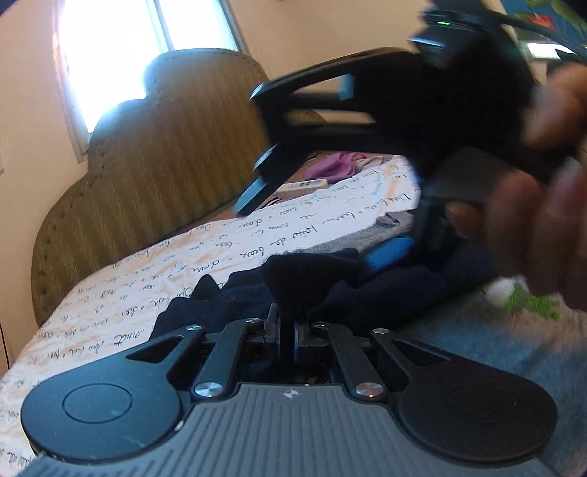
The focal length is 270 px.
Please verify whether the lens is less than 40 centimetres from the olive padded headboard located at (154,154). True or false?

false

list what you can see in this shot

A bed with a patterned cover and padded headboard, dark fabric on the bed, a purple cloth further back, a bright window, black gripper parts, and a blurry hand at the right.

Does the surface at (147,230) lie farther from the camera than the surface at (251,168)? True or false?

false

I need the actual distance from the olive padded headboard located at (154,154) to the point located at (304,185), not the on-screen one. No need to be exact.

approximately 56 centimetres

closest to cam between the point located at (304,185) and the point located at (495,337)?

the point located at (495,337)

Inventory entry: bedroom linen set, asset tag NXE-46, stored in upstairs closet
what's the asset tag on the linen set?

The asset tag is NXE-46.

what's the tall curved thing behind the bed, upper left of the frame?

It's a padded, quilted headboard in an olive-brown colour.

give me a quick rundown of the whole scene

This is a bedroom seen from low over a bed, with a black gripper in the foreground and dark fabric bunched up between its jaws. A patterned cover is spread over the bed, and a bright window is on the wall behind. A blurry hand and a black device fill the right side.

